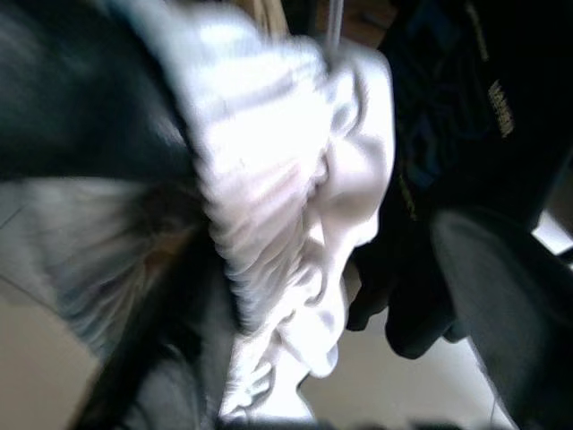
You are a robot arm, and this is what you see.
1. Which has the larger distance to the camera, the spot at (296,210) or the spot at (187,299)?
The spot at (296,210), by depth.
2. How far is the spot at (454,244) to the spot at (108,299)? A rough figure will do.
Best guess: 3 inches.
3. For the log: distance between the spot at (298,333) and the spot at (187,299)? A rough figure will do.
~3 inches
4. I need to know which is nearer the camera, the spot at (298,333) or the spot at (454,244).
The spot at (454,244) is the nearer one.
